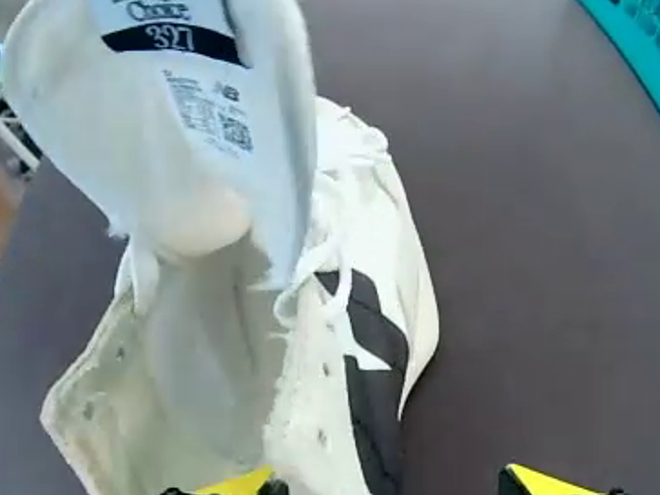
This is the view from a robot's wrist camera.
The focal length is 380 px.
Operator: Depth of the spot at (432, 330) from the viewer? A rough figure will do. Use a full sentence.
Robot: The distance between the lens and the spot at (432, 330) is 7 in.
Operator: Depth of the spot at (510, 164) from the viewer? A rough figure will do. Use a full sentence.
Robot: The distance between the lens and the spot at (510, 164) is 9 in.
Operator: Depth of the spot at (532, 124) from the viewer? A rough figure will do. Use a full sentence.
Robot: The distance between the lens and the spot at (532, 124) is 9 in.
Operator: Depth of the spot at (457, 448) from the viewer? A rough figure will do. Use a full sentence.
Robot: The distance between the lens and the spot at (457, 448) is 6 in.
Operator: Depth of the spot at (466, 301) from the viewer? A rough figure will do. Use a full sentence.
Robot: The distance between the lens and the spot at (466, 301) is 7 in.
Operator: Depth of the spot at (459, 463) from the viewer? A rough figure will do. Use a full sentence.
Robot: The distance between the lens and the spot at (459, 463) is 6 in.
